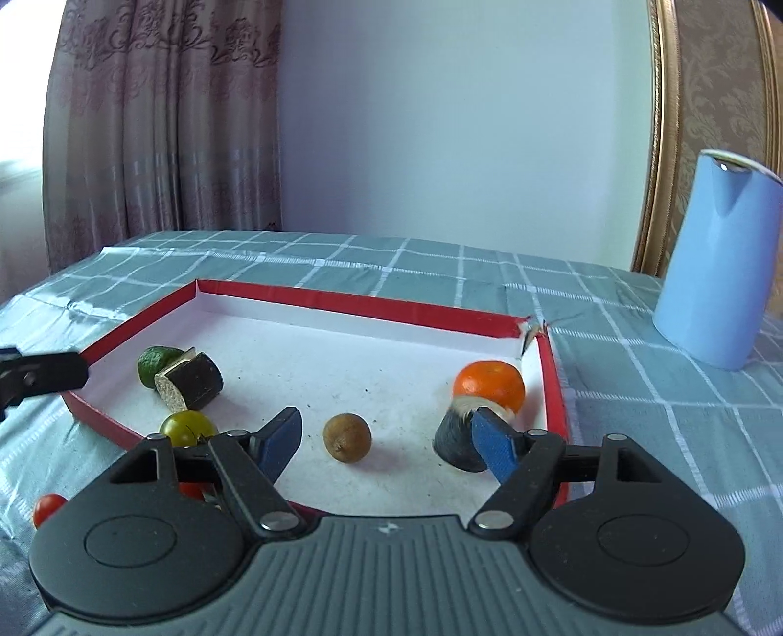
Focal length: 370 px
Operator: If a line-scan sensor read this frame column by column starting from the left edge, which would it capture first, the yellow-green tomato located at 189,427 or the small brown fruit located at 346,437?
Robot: The yellow-green tomato.
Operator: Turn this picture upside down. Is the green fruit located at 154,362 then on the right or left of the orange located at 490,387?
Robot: Right.
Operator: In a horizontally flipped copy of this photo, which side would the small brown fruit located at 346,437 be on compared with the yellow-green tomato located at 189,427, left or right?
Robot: Left.
